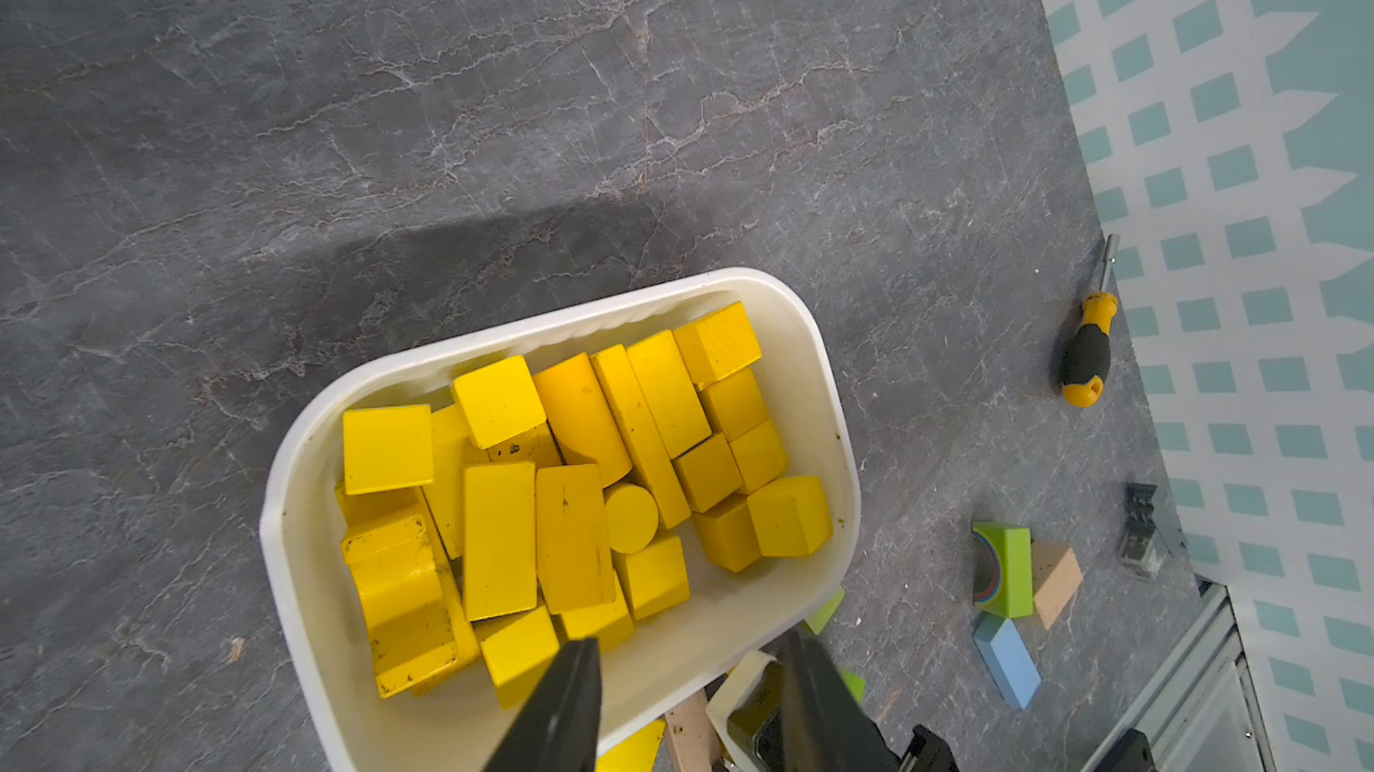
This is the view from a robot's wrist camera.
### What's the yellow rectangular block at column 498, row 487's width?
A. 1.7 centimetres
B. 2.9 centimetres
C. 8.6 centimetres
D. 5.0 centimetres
B

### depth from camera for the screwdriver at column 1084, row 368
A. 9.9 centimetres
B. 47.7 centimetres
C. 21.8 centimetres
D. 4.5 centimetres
B

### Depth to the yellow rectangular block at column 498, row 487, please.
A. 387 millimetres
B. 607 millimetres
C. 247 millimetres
C

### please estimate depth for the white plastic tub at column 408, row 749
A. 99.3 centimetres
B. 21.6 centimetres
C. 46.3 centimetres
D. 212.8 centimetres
B

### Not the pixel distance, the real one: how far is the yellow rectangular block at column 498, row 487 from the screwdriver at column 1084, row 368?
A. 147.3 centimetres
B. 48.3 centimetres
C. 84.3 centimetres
B

